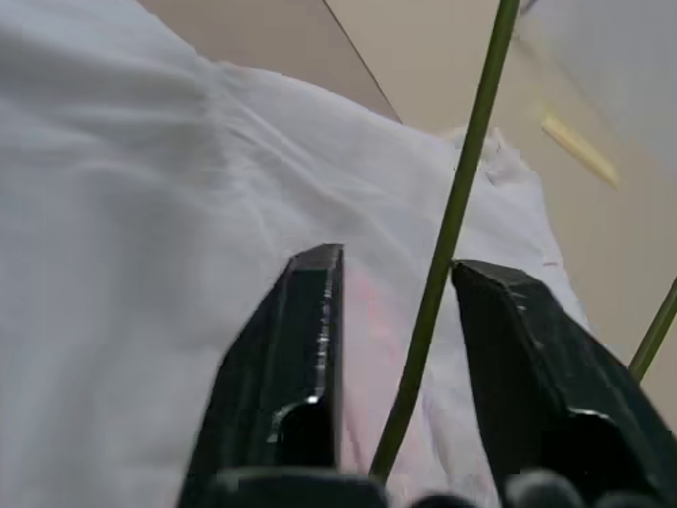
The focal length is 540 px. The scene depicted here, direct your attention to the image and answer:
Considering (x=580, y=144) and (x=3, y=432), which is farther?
(x=580, y=144)

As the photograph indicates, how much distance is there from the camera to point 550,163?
516mm

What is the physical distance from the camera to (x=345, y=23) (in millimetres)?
463

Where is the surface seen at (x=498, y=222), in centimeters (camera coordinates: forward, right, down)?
(37.9, 11.5, -2.2)

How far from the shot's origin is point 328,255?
3.52 inches

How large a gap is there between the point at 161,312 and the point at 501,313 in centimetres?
17.0

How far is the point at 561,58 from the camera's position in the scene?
2.364 ft

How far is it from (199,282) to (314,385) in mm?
179

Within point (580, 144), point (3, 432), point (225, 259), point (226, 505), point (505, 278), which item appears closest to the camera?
point (226, 505)

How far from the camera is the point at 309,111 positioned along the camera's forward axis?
0.326 metres

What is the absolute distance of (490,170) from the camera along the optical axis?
1.375 ft

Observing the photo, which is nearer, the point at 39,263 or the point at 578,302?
the point at 39,263

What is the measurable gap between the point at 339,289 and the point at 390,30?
475 millimetres

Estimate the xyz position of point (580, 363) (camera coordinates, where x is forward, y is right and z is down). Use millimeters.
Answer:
(65, 30, 13)

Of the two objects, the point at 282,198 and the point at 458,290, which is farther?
the point at 282,198

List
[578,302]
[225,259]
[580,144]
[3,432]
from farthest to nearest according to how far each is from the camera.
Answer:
[580,144] → [578,302] → [225,259] → [3,432]

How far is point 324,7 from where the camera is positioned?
1.539 feet

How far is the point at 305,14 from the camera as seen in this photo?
44.1cm

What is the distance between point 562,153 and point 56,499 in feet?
1.745

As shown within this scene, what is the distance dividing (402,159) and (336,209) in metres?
0.077

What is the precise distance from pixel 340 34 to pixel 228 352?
1.402ft

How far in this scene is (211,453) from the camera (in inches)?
2.29

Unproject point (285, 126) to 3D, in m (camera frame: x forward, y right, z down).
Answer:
(0.313, -0.031, -0.075)
